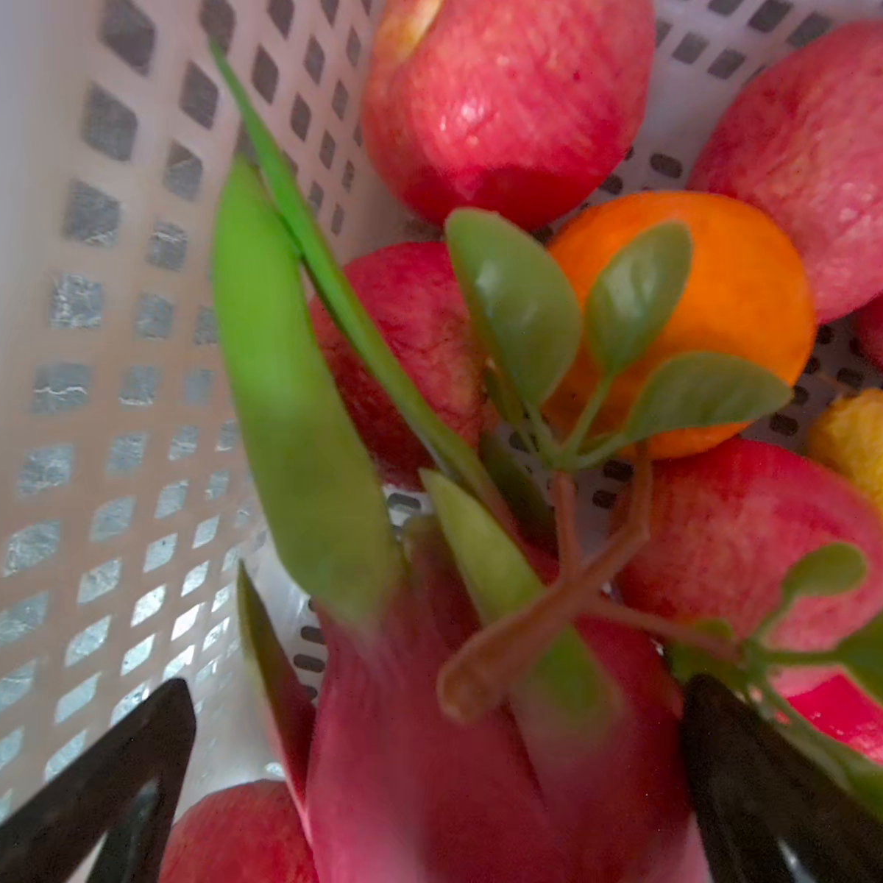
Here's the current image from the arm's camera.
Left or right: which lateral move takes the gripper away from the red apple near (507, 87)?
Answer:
left
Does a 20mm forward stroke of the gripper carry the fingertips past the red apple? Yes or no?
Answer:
no
